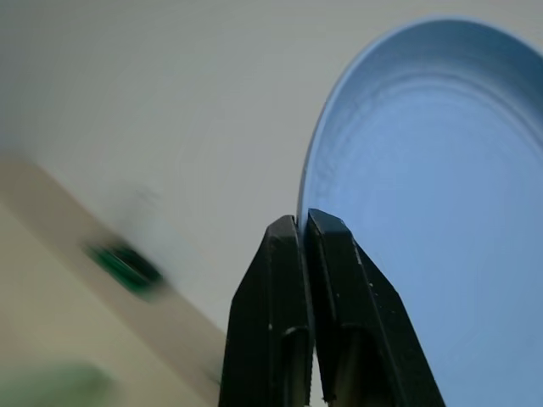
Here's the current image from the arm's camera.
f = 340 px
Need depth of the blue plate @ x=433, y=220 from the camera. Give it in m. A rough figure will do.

approximately 0.13 m

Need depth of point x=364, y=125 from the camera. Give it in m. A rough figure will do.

approximately 0.12 m

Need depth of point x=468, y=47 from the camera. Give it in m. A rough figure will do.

approximately 0.14 m

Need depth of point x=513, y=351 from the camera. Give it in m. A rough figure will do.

approximately 0.13 m

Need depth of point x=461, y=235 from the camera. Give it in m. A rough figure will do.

approximately 0.13 m

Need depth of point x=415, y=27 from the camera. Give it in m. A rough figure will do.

approximately 0.12 m

